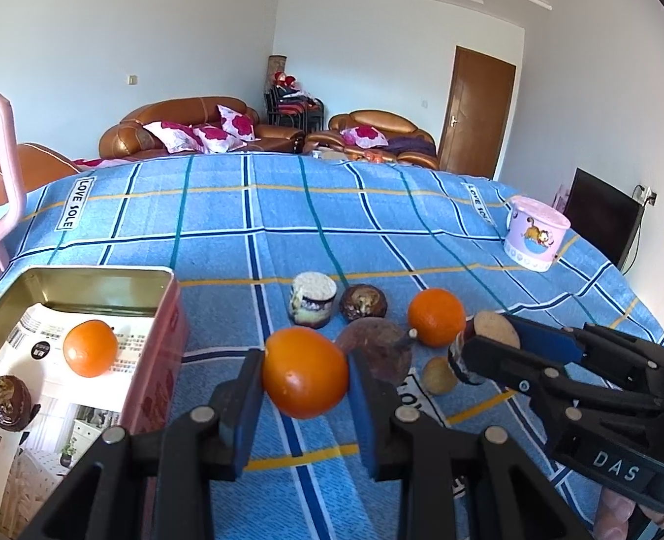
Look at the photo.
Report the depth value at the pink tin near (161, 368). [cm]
I'd estimate 13.4 centimetres.
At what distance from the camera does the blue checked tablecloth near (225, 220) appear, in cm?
It's roughly 31.3 centimetres from the lens.
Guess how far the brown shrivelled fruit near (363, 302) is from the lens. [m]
Looks like 0.220 metres.
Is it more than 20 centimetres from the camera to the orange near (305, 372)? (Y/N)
N
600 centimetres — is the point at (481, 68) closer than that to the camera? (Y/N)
Y
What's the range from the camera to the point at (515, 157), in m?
I'd estimate 3.319 metres.
